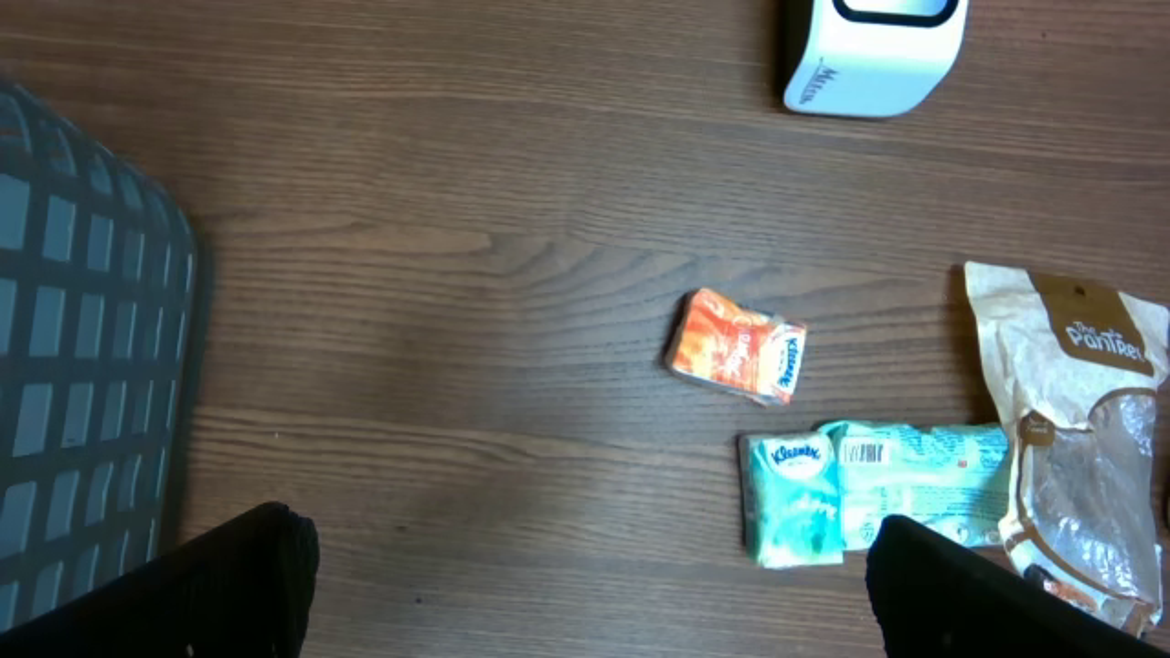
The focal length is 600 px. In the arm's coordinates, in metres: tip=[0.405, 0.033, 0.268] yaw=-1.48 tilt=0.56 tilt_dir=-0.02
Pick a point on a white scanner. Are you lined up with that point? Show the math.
White scanner: at (871, 64)
Where the gripper would land: (555, 430)
Gap right in the picture ≈ 0.178 m
Gap up in the picture ≈ 0.214 m
Picture right, in the arm's axes = (cos(yaw), sin(yaw)) = (cos(-1.48), sin(-1.48)) = (0.091, -0.996)
Picture up, in the arm's axes = (-sin(yaw), cos(yaw)) = (0.996, 0.091)
Move = gap right * picture right + gap up * picture up = 0.178 * (0.091, -0.996) + 0.214 * (0.996, 0.091) = (0.229, -0.158) m
New position = tip + move = (0.405, 0.033) + (0.229, -0.158) = (0.634, -0.125) m
Distance to move = sqrt(0.229^2 + (-0.158)^2) = 0.278 m
Lined up (within 0.02 m)? 0.278 >= 0.02, so no
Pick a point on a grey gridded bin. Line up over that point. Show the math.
Grey gridded bin: at (95, 231)
Where the gripper would land: (555, 430)
Gap right in the picture ≈ -0.191 m
Gap up in the picture ≈ 0.086 m
Picture right, in the arm's axes = (cos(yaw), sin(yaw)) = (cos(-1.48), sin(-1.48)) = (0.091, -0.996)
Picture up, in the arm's axes = (-sin(yaw), cos(yaw)) = (0.996, 0.091)
Move = gap right * picture right + gap up * picture up = -0.191 * (0.091, -0.996) + 0.086 * (0.996, 0.091) = (0.068, 0.198) m
New position = tip + move = (0.405, 0.033) + (0.068, 0.198) = (0.473, 0.231) m
Distance to move = sqrt(0.068^2 + 0.198^2) = 0.209 m
Already lined up (within 0.02 m)? 0.209 >= 0.02, so no
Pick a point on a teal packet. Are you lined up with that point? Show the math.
Teal packet: at (787, 463)
Where the gripper would land: (555, 430)
Gap right in the picture ≈ 0.134 m
Gap up in the picture ≈ -0.016 m
Picture right, in the arm's axes = (cos(yaw), sin(yaw)) = (cos(-1.48), sin(-1.48)) = (0.091, -0.996)
Picture up, in the arm's axes = (-sin(yaw), cos(yaw)) = (0.996, 0.091)
Move = gap right * picture right + gap up * picture up = 0.134 * (0.091, -0.996) + (-0.016) * (0.996, 0.091) = (-0.004, -0.135) m
New position = tip + move = (0.405, 0.033) + (-0.004, -0.135) = (0.401, -0.102) m
Distance to move = sqrt((-0.004)^2 + (-0.135)^2) = 0.135 m
Lined up (within 0.02 m)? 0.135 >= 0.02, so no
